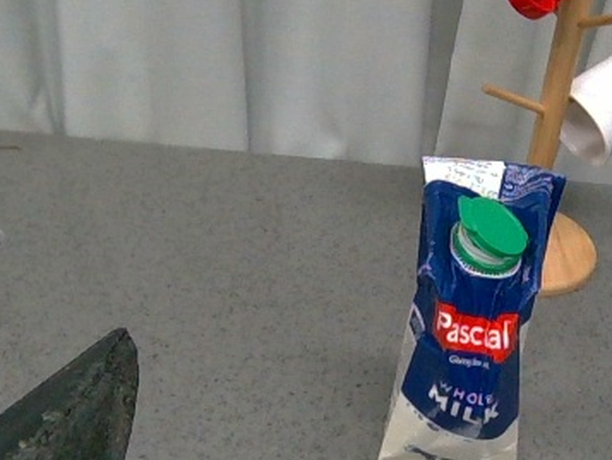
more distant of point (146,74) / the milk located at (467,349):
point (146,74)
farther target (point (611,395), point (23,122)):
point (23,122)
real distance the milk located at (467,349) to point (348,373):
0.20 meters
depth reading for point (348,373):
0.47 meters
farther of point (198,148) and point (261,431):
point (198,148)
